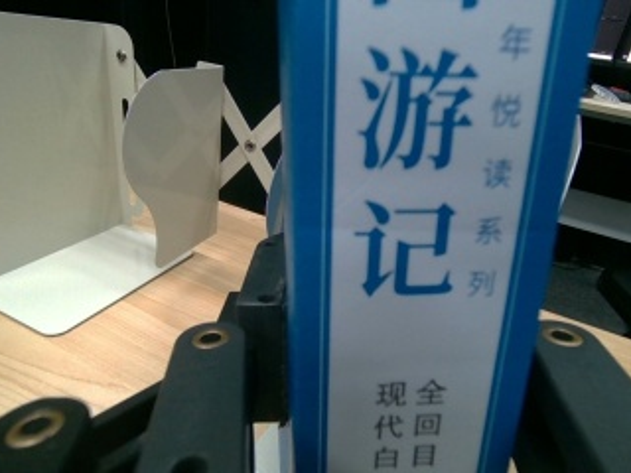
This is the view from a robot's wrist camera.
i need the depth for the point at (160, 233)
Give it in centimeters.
29.7
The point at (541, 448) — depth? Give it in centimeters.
6.5
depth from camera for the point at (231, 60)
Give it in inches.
54.8
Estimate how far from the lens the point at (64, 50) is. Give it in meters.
0.303
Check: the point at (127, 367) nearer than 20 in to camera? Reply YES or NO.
YES
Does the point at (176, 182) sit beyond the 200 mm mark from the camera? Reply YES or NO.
YES
